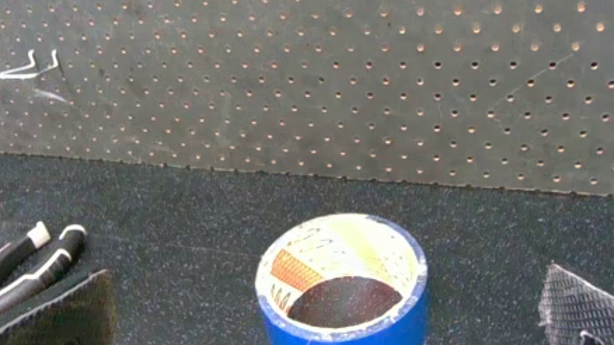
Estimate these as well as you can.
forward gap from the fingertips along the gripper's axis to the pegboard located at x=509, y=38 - 25.0 centimeters
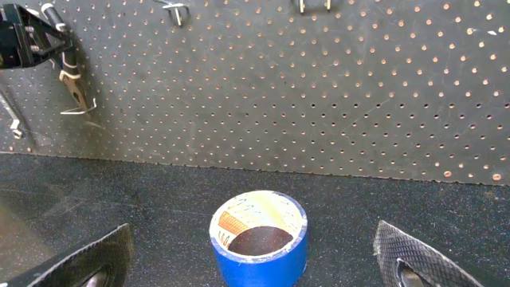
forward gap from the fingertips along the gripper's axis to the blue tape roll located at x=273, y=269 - 5.7 centimeters
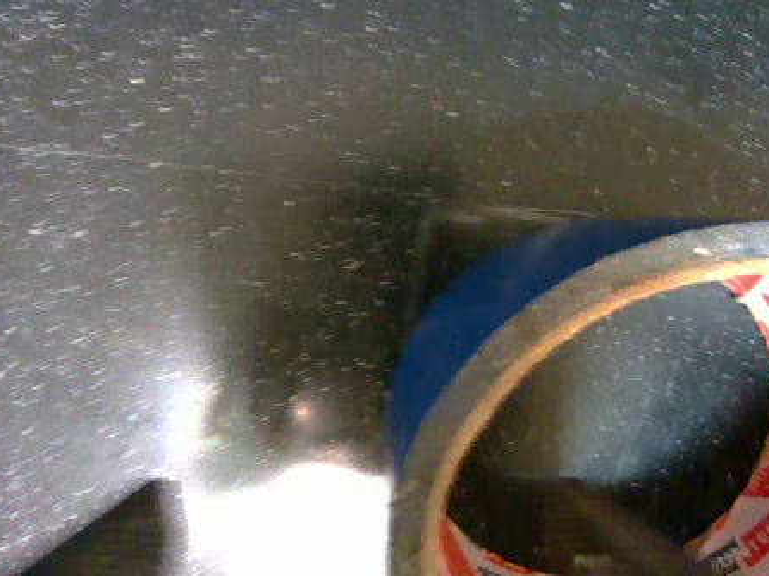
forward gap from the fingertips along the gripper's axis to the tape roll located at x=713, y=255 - 1.1 centimeters
